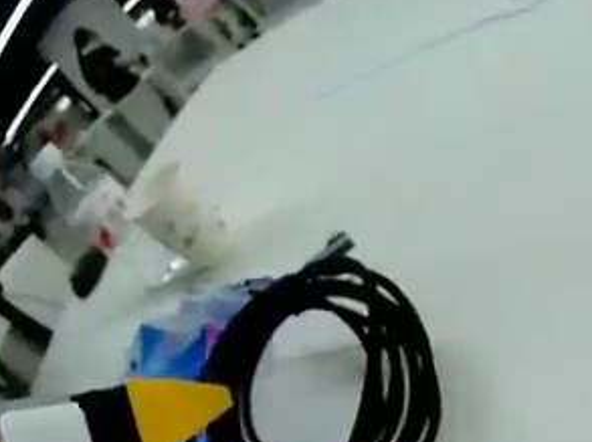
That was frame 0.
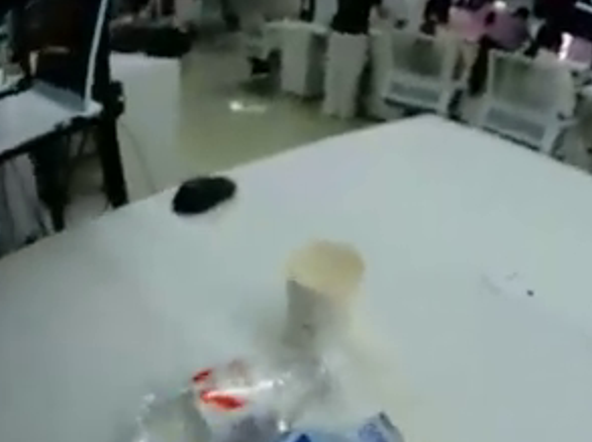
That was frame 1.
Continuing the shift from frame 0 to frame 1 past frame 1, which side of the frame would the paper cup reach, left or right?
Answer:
Right.
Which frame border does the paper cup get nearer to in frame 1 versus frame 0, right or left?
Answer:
Right.
